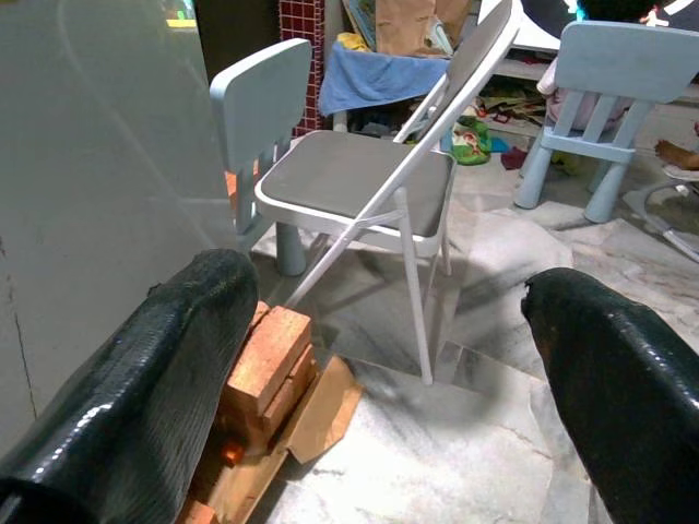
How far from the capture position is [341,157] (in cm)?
98.1

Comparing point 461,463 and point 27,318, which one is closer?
point 27,318

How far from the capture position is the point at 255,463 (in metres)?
0.83

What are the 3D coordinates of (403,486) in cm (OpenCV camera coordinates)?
(10.4, 42.9, 82.5)

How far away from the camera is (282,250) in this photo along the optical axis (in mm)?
1189

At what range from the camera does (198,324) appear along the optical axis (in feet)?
0.23

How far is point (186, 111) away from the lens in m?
0.55

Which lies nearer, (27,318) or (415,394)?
(27,318)

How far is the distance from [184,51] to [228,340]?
21.19 inches

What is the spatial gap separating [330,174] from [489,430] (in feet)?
2.07

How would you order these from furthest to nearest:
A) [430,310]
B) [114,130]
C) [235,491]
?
[430,310], [235,491], [114,130]

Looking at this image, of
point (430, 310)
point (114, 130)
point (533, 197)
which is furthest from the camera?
point (533, 197)

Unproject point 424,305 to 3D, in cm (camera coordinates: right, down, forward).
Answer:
(20.5, 12.7, 118.6)

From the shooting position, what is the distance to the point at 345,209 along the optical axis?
82.8cm

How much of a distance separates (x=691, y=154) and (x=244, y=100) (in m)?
1.42

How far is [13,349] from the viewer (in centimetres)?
36.9

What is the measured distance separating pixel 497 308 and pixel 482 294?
6.0 cm

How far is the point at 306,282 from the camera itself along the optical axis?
0.89 meters

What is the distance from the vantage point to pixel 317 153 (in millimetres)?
988

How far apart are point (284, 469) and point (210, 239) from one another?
0.48 metres

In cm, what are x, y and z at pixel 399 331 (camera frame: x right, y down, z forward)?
(12.9, 18.5, 111.2)

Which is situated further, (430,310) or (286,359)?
(430,310)

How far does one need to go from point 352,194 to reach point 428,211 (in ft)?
0.50
